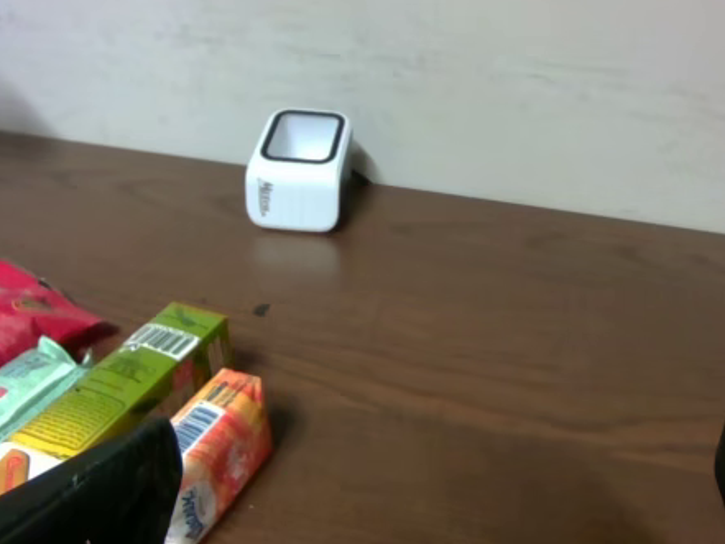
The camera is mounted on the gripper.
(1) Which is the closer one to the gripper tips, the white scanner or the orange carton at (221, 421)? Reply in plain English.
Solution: It would be the orange carton.
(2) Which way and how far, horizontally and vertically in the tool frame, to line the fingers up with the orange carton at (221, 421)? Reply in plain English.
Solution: It's 10.0 cm left and 9.1 cm down.
